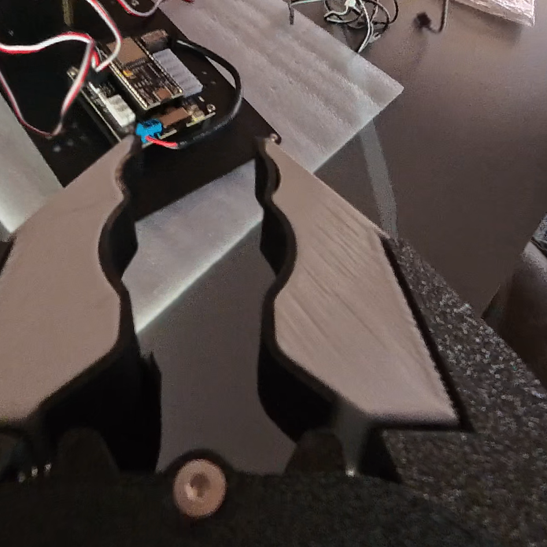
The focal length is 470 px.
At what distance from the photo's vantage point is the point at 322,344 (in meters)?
0.078

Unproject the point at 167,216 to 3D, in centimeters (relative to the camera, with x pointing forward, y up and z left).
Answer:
(25.0, 3.3, 6.0)

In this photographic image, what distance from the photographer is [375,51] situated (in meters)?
0.365

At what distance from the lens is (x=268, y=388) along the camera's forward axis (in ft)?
0.273

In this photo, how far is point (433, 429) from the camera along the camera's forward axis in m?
0.071

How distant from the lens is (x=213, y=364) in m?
0.233

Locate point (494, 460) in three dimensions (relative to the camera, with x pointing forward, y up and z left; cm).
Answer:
(6.8, -2.2, -2.6)

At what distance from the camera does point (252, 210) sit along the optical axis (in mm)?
269

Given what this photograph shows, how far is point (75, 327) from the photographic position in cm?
7.4

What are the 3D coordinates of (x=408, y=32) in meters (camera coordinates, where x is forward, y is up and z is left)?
(0.388, 0.210, -0.114)

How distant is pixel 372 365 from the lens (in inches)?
3.00

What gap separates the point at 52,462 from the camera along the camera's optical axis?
69mm
